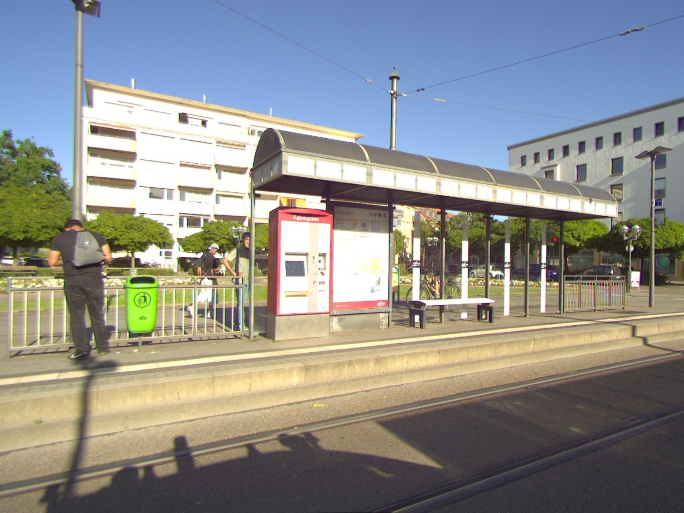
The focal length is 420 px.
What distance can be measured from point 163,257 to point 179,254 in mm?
3276

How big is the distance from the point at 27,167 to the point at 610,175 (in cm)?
7750

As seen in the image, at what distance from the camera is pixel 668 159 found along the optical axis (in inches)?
1660

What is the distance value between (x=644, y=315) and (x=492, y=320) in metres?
3.90

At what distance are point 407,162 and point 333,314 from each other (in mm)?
2738

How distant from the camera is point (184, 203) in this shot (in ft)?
156

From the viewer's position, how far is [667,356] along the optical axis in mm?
6714

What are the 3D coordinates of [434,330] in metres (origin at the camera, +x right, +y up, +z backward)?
(1.57, -1.21, -7.11)

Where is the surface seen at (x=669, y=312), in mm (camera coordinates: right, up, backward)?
(7857, -1285, -9781)

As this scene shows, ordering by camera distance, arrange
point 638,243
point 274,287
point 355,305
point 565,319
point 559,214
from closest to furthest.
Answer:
point 274,287 < point 355,305 < point 565,319 < point 559,214 < point 638,243

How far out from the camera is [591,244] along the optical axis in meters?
40.8

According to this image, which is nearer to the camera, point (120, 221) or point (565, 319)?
point (565, 319)

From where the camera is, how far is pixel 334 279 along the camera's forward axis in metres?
7.28

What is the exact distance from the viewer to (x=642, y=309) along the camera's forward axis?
10.7m

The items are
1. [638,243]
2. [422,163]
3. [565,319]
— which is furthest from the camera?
[638,243]

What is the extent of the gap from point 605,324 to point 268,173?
670 cm

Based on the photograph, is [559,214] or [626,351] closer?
[626,351]

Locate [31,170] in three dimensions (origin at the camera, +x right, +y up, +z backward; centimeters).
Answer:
(-4399, 1176, -6184)

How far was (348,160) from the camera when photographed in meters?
5.87

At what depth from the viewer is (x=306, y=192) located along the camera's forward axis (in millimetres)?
7065

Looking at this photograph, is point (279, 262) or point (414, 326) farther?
point (414, 326)

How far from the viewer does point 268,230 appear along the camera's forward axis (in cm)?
660

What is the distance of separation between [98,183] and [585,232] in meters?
48.6
